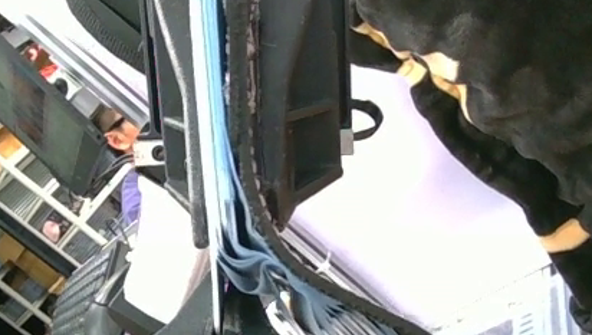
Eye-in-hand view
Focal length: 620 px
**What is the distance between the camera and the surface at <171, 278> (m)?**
0.463 meters

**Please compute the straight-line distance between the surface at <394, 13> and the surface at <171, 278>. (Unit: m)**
0.252 meters

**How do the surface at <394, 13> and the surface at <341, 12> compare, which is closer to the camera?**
the surface at <341, 12>

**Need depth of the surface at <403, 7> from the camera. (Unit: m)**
0.434 meters

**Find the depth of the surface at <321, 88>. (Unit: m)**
0.206 meters

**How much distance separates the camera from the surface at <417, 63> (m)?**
0.546 meters

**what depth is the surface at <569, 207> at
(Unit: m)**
0.544 meters

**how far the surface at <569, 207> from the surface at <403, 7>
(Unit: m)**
0.242 meters

